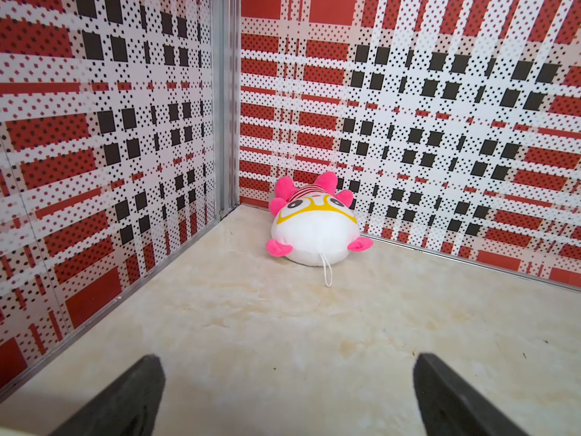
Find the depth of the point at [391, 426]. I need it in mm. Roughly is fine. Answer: 217 mm
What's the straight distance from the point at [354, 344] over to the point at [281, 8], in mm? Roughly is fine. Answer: 453 mm
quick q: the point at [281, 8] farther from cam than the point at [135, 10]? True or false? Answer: True
